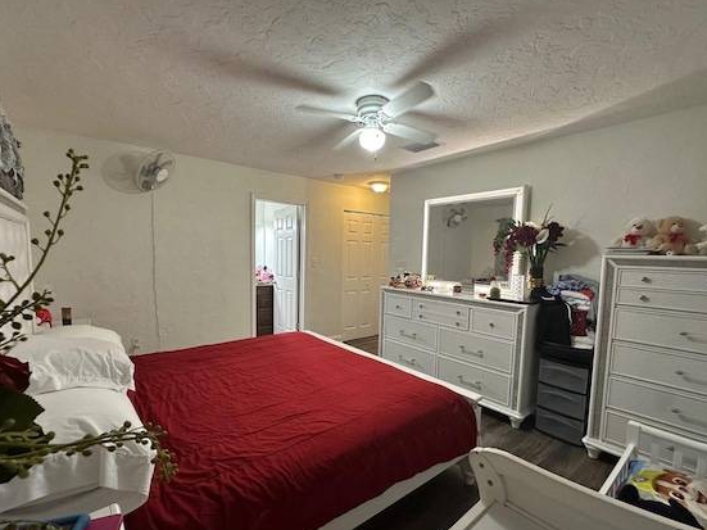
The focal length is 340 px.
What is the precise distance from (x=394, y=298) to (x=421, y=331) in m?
0.46

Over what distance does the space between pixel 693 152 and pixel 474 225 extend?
1.54 meters

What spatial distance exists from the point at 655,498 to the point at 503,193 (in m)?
2.45

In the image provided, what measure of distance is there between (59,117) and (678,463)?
4.20m

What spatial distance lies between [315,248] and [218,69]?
282cm

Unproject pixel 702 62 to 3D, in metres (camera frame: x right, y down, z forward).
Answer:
(1.69, -0.98, 1.74)

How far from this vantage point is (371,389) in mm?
1820

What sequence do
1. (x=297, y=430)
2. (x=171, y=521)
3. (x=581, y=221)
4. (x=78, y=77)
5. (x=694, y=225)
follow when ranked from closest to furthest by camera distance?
(x=171, y=521), (x=297, y=430), (x=78, y=77), (x=694, y=225), (x=581, y=221)

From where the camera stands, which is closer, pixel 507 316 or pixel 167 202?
pixel 507 316

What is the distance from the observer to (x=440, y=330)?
3.10 metres

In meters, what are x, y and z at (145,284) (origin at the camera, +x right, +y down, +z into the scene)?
(-2.06, 0.20, 3.26)

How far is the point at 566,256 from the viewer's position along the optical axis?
9.27ft

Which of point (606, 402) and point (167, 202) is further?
point (167, 202)

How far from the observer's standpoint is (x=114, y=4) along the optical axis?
136 cm

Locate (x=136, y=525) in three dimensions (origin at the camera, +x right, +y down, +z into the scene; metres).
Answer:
(-0.64, 0.77, 0.93)

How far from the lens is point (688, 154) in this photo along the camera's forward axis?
230 cm

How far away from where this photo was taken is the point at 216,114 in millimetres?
2389

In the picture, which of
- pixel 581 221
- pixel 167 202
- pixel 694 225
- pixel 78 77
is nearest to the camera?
pixel 78 77

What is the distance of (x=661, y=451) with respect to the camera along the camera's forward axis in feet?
6.32

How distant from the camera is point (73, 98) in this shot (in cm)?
214

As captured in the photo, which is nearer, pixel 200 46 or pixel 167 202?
pixel 200 46

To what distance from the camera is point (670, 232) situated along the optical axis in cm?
221

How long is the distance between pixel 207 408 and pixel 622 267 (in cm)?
256
